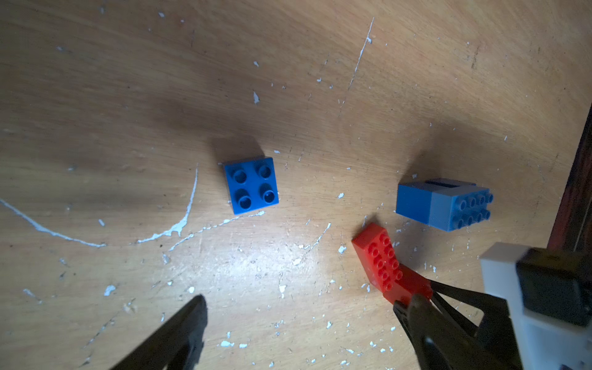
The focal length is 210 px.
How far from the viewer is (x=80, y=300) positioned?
0.409 ft

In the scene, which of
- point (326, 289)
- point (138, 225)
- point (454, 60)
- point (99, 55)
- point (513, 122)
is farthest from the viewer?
point (513, 122)

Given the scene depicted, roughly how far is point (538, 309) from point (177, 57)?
272 millimetres

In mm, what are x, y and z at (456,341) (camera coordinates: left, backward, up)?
(-50, -67, -47)

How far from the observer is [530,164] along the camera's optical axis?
392mm

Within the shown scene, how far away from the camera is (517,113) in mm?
331

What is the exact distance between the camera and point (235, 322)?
17.4cm

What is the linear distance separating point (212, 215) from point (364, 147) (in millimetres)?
147

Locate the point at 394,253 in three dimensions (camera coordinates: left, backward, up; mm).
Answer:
(-95, -215, -64)

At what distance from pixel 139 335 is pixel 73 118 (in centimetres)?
13.4

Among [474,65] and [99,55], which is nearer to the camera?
[99,55]

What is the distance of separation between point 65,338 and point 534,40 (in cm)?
60.5

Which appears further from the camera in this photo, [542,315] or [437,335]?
[542,315]

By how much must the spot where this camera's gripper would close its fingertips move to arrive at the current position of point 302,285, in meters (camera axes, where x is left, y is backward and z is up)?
(0.000, -0.103, -0.037)

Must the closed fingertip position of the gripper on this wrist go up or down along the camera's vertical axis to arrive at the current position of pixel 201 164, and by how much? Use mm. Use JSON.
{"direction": "up", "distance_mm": 65}

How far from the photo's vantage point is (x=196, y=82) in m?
0.13

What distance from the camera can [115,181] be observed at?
0.12 metres

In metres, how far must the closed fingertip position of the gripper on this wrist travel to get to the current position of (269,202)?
0.07

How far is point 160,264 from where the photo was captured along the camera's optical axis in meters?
0.14

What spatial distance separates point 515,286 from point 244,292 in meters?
0.20

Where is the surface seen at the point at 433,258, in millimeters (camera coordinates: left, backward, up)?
(-188, -296, -96)

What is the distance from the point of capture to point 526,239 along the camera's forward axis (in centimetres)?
46.3

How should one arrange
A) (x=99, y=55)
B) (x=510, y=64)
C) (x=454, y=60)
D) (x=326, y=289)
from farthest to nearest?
(x=510, y=64)
(x=454, y=60)
(x=326, y=289)
(x=99, y=55)

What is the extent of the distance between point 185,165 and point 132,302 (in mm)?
92

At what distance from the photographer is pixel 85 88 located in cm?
10.9

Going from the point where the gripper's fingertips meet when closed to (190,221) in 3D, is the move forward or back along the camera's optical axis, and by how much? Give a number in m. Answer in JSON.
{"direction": "forward", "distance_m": 0.049}

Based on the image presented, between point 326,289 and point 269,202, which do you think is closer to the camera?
point 269,202
